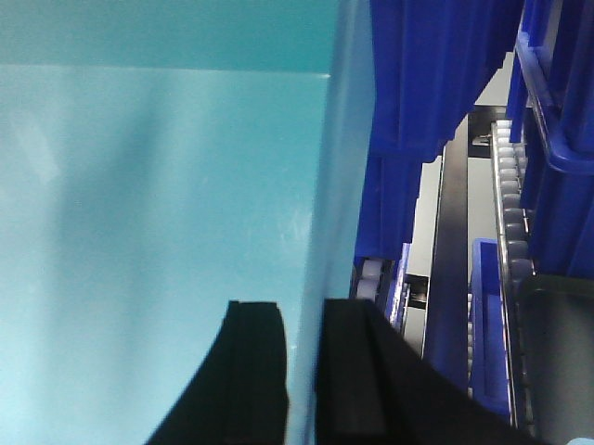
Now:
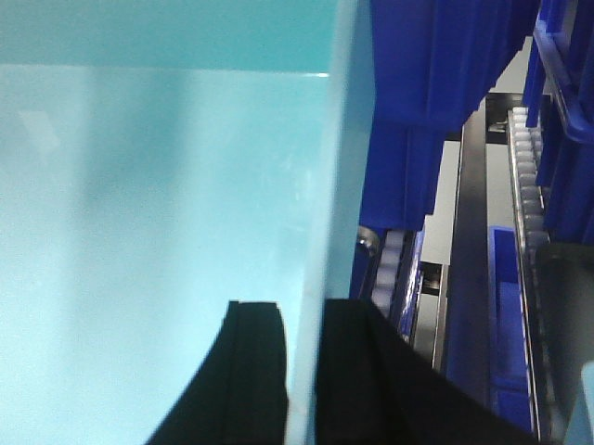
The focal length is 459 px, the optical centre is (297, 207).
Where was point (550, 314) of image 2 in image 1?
[535, 355]
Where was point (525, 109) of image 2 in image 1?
[509, 123]
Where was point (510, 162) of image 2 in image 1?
[494, 179]
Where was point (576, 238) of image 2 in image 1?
[562, 269]
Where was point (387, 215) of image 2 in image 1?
[363, 244]
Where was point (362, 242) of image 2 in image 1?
hidden
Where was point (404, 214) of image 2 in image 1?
[380, 243]
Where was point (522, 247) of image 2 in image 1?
[506, 276]
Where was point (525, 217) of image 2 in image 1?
[509, 242]
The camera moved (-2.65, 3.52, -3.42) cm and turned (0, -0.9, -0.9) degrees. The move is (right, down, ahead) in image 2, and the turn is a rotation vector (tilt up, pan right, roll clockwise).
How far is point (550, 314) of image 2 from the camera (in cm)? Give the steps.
Same point in image 1: (535, 355)
Lens distortion: small
Corrected for the turn = (535, 355) rotated by (0, 0.9, 0.9) degrees = (542, 360)
Shift in y = 360 - 314 = 46 px
Pixels from centre = 360 - 207 = 153 px
Depth = (focal length × move down - pixels from centre × move ahead) / shift = (459 × 3.52 - 153 × (-3.42)) / 46 = (1615.68 - (-523.26)) / 46 = 2138.94 / 46 = 46.5 cm
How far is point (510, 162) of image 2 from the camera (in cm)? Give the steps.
Same point in image 1: (494, 179)
Lens distortion: small
Corrected for the turn = (494, 179) rotated by (0, 0.9, 0.9) degrees = (503, 182)
Shift in y = 182 - 162 = 20 px
Pixels from centre = 182 - 207 = -25 px
Depth = (focal length × move down - pixels from centre × move ahead) / shift = (459 × 3.52 - (-25) × (-3.42)) / 20 = (1615.68 - 85.5) / 20 = 1530.18 / 20 = 76.5 cm
